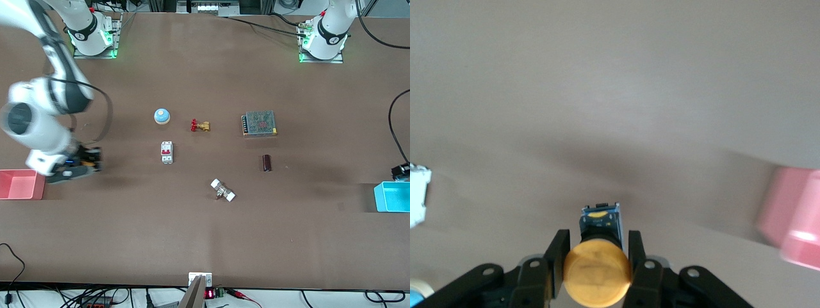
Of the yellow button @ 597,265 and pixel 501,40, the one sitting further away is pixel 501,40.
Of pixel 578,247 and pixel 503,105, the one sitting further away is pixel 503,105.
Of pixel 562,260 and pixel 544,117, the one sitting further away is pixel 544,117.
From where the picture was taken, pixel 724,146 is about 319 millimeters away.
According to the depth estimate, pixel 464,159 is 325 millimeters from the camera.
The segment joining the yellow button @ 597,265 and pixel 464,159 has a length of 279 millimeters.
